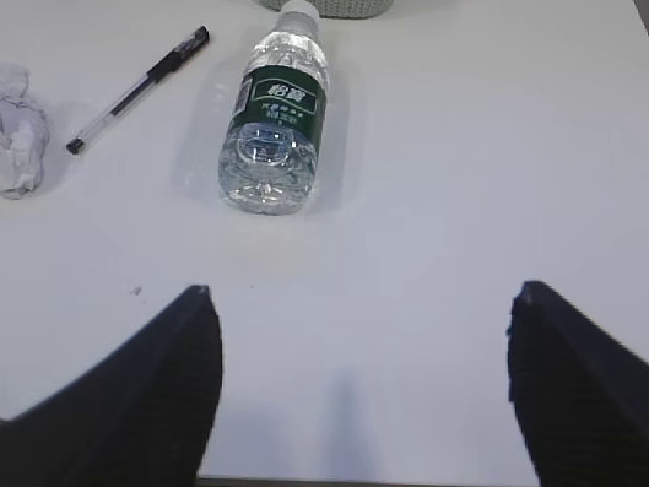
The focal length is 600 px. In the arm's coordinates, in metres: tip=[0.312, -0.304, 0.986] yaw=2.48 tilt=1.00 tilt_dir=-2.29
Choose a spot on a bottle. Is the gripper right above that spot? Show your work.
Bottle: at (276, 112)
Going straight down, the gripper lands at: (319, 461)
Gap right in the image: about -0.033 m
Gap up in the image: about 0.190 m
Image right, in the arm's axes = (cos(yaw), sin(yaw)) = (cos(2.48), sin(2.48)) = (-0.789, 0.614)
Image up, in the arm's axes = (-sin(yaw), cos(yaw)) = (-0.614, -0.789)
Move = gap right * image right + gap up * image up = -0.033 * (-0.789, 0.614) + 0.190 * (-0.614, -0.789) = (-0.091, -0.170) m
New position = tip + move = (0.312, -0.304) + (-0.091, -0.170) = (0.221, -0.474) m
Distance to move = sqrt((-0.091)^2 + (-0.170)^2) = 0.193 m
Lined up (within 0.02 m)? 0.193 >= 0.02, so no
